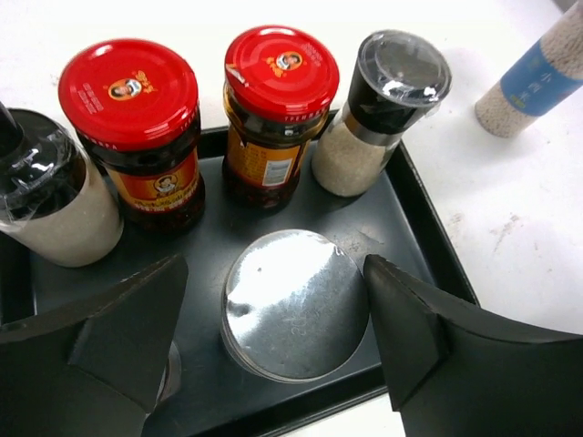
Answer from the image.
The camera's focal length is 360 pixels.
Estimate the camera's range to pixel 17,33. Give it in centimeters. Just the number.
33.4

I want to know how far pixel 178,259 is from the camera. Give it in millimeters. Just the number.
145

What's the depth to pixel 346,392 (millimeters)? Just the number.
259

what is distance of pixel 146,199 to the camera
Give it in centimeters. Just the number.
22.9

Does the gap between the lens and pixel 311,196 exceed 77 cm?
no

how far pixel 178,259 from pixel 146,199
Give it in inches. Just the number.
4.0

